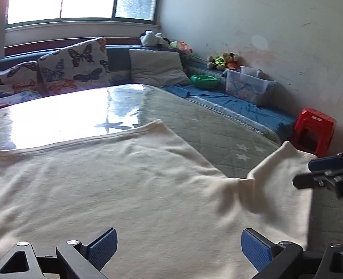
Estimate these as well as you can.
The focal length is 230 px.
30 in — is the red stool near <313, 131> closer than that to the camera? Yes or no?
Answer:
no
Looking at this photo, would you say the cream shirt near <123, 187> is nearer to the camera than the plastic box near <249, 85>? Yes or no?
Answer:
yes
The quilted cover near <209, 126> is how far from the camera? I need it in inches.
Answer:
18.1 in
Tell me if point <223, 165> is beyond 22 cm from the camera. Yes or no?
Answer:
yes
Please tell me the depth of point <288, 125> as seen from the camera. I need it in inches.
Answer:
62.1 in
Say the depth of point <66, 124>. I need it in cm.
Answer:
39.7 cm
